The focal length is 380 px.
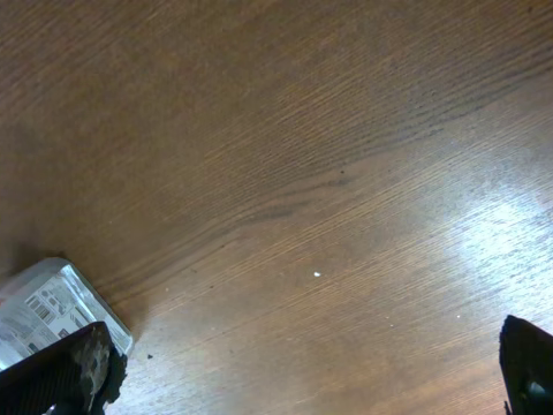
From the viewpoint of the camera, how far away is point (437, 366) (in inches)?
13.59

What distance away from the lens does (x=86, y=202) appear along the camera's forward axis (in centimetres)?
30.6

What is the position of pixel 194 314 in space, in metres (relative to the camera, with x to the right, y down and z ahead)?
(-0.073, 0.096, 0.340)

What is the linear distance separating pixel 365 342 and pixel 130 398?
24.3 centimetres

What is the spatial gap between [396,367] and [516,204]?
18.2 centimetres

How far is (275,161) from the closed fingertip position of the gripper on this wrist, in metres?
0.201

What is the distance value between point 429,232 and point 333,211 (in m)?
0.080

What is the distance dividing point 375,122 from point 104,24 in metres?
0.198

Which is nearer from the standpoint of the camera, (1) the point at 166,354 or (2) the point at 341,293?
(2) the point at 341,293

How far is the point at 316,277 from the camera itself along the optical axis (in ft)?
1.045

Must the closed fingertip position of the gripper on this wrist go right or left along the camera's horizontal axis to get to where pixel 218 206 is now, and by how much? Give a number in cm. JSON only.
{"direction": "left", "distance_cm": 5.0}

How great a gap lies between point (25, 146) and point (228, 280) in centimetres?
18.9

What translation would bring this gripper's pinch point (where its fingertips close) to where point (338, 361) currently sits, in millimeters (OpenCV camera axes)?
(55, 111, 255)

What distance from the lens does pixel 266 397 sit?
372 millimetres

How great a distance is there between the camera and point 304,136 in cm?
27.5

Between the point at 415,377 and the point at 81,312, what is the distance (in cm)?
30.3

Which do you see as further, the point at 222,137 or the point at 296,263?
the point at 296,263

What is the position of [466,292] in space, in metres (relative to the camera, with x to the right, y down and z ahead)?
(0.164, 0.073, 0.314)

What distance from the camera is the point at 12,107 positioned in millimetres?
281

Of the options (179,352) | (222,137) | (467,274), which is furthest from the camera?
(179,352)

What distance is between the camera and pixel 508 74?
0.250 metres

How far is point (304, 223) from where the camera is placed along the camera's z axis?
301mm

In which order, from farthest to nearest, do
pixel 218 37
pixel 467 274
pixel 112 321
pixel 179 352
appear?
pixel 179 352, pixel 112 321, pixel 467 274, pixel 218 37

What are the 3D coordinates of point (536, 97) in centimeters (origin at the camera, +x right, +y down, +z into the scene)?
(18.4, -7.8, 25.4)

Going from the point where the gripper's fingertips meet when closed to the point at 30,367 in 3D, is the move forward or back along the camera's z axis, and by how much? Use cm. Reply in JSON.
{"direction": "back", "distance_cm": 2.4}

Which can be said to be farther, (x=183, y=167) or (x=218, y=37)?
(x=183, y=167)

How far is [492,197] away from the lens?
0.928 ft
